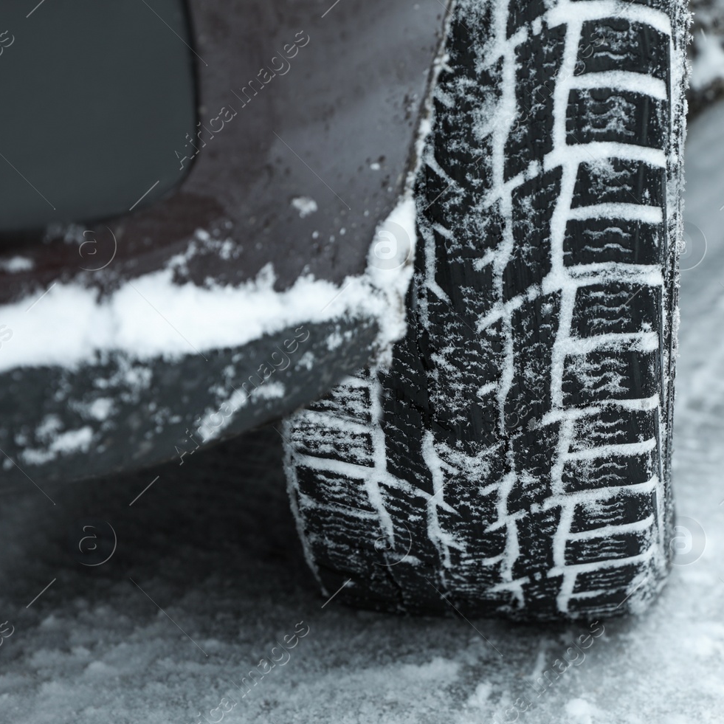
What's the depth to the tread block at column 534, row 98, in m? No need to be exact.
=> I'd estimate 0.74 meters.
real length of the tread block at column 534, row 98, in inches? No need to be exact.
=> It measures roughly 4 inches.
